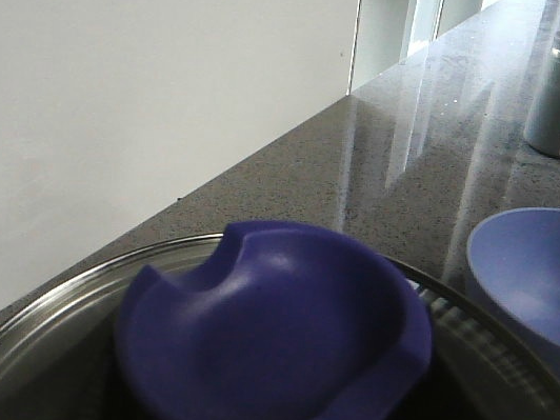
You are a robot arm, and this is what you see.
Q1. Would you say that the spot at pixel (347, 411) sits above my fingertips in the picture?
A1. no

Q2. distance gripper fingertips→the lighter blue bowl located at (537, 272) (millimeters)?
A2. 333

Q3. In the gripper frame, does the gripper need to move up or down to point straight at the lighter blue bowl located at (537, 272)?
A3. down

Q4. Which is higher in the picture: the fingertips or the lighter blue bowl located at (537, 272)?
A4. the lighter blue bowl located at (537, 272)

